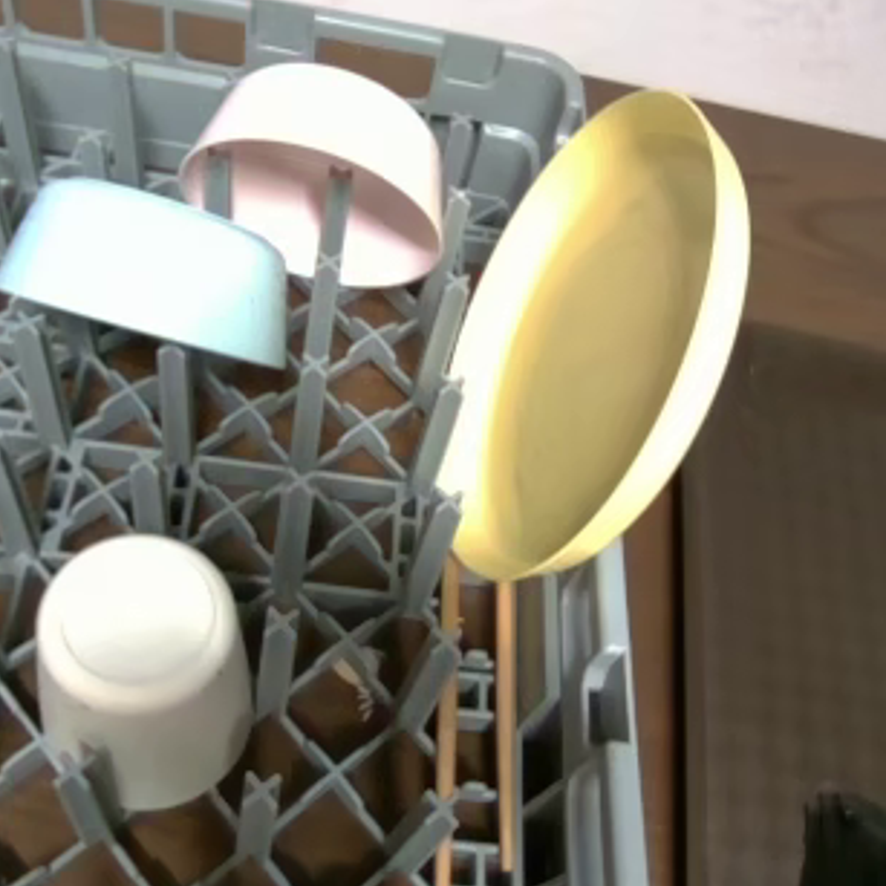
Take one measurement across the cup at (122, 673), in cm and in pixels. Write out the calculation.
Physical span: about 6.0 cm
Edges: (37, 678), (245, 668)
Span in the image = sqrt((245 - 37)^2 + (678 - 668)^2) = 208 px
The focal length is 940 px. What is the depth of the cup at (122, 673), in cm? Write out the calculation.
Distance = focal length * physical span / span in the image = 940 * 6.0 / 208 = 27.1 cm
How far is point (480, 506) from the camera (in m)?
0.405
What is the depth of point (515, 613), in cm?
39.3
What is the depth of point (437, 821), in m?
0.327
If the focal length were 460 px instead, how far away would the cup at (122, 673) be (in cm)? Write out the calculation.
Distance = focal length * physical span / span in the image = 460 * 6.0 / 208 = 13.3 cm
